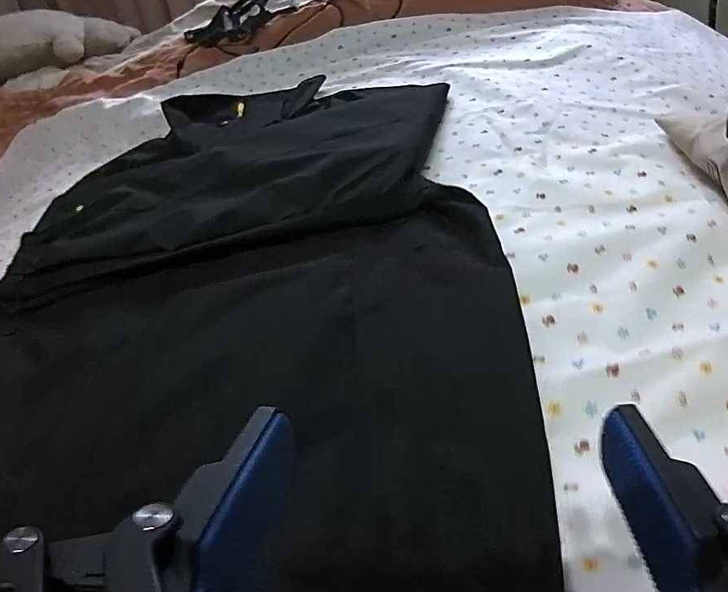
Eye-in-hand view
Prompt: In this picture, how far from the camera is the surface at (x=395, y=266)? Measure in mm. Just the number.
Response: 323

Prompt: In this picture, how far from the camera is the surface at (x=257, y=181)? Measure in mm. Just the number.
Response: 459

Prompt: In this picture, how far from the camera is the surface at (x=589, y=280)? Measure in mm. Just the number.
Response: 280

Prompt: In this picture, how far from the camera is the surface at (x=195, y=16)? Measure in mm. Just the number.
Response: 1132

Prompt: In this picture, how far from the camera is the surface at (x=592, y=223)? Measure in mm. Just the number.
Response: 320

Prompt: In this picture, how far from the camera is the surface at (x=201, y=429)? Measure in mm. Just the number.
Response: 264

